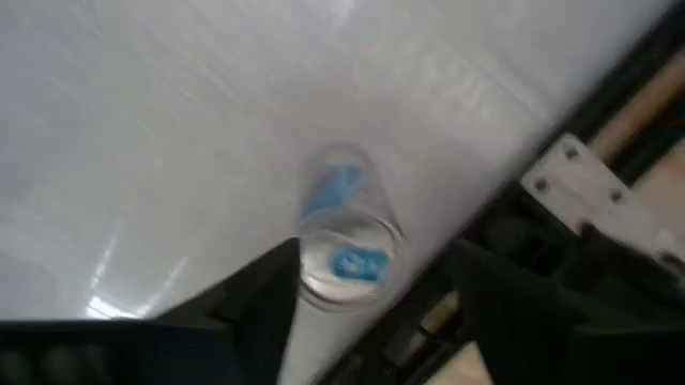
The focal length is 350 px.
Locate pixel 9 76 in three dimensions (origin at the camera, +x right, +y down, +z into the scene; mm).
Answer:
(-226, -79, 230)

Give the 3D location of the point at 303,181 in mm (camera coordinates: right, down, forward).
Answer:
(-33, -10, 260)

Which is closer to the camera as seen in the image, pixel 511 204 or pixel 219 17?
pixel 219 17

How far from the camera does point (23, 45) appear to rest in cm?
22.4

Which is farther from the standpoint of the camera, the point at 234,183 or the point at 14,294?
the point at 14,294

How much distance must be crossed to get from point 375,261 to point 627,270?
0.370ft

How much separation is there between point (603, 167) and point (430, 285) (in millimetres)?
151

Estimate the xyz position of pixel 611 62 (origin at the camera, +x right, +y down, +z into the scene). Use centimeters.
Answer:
(18.6, -9.4, 24.2)

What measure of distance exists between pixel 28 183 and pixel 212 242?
138mm

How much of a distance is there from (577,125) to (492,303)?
0.225 m

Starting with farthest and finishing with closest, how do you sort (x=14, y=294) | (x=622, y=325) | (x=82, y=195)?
(x=14, y=294) > (x=82, y=195) > (x=622, y=325)

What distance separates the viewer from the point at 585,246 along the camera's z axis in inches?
6.83

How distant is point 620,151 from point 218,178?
291 mm

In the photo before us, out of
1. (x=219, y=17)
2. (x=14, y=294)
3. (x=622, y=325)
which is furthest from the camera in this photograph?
(x=14, y=294)

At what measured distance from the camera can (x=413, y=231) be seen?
0.907 ft

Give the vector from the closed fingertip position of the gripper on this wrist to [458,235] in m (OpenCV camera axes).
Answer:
(0.078, 0.014, 0.168)

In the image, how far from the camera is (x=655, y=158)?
0.794ft

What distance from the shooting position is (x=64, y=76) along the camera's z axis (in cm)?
23.1

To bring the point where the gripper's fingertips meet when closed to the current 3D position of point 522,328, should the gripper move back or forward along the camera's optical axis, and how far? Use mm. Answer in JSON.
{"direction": "back", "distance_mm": 39}

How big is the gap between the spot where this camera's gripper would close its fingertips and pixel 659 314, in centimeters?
11.3

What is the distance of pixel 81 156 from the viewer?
0.814 ft

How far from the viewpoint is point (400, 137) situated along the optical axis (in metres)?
0.253

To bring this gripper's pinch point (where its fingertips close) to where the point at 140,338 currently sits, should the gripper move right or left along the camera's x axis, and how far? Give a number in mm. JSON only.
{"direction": "left", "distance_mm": 32}

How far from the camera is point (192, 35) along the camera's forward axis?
22.7cm

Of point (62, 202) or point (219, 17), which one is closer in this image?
point (219, 17)

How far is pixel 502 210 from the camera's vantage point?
0.255m

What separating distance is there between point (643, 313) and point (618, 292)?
11 millimetres
